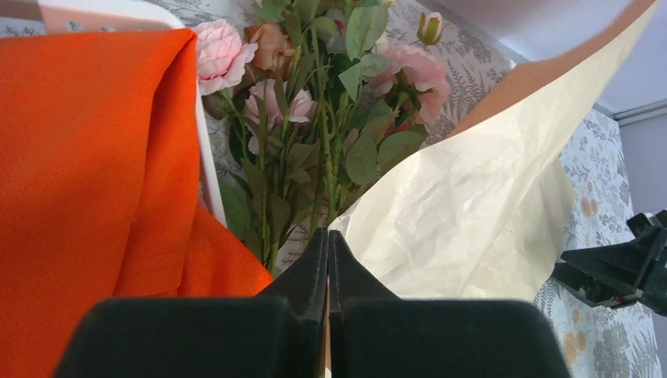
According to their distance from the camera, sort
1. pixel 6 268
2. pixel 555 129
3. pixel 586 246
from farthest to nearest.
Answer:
pixel 586 246
pixel 555 129
pixel 6 268

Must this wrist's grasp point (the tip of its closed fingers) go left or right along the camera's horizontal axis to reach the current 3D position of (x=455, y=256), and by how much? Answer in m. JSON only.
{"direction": "right", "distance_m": 0.075}

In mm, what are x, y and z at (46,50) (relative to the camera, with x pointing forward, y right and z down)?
(140, -121, -60)

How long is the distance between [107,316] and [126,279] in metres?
0.122

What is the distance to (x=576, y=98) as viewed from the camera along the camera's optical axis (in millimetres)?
194

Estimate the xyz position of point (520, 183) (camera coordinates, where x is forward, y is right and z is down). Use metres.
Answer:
(0.204, 0.112, -0.006)

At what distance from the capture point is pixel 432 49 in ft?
1.480

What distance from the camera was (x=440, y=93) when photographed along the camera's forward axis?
12.13 inches

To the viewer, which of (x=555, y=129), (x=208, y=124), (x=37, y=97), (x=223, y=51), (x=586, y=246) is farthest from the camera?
(x=586, y=246)

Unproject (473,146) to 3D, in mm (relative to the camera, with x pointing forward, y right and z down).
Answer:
(183, 75, -25)

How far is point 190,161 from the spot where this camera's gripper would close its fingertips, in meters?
0.076

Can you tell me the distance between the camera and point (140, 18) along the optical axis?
17.4 cm

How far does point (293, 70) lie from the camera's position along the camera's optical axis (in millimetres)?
239

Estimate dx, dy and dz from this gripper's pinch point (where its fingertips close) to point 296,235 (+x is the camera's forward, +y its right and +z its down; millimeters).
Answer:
(147, -32, 19)

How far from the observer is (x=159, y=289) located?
5.57 inches

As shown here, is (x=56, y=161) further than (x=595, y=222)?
No

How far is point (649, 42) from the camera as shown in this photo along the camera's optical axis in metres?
0.562

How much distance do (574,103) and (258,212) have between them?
0.694ft

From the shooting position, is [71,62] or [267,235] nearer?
[71,62]

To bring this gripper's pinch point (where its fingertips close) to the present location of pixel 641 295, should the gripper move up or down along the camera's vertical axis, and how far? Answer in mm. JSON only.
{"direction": "down", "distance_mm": 110}

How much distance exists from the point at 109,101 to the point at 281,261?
184 millimetres

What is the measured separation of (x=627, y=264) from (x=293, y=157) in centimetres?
45.9

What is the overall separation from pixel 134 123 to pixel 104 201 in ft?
0.111

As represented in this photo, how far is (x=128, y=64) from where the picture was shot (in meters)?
0.145

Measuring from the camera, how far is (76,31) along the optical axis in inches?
6.52

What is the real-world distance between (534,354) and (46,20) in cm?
22.6

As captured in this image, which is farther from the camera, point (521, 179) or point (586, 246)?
point (586, 246)
